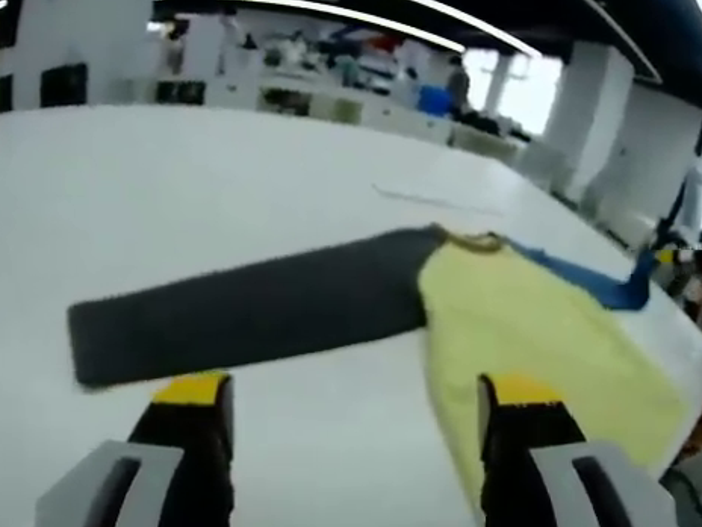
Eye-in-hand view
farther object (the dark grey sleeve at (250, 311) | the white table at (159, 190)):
white table
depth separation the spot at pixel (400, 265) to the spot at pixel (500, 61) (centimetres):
429
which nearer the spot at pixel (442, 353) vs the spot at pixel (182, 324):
spot at pixel (182, 324)
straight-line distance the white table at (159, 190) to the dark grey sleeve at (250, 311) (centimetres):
27
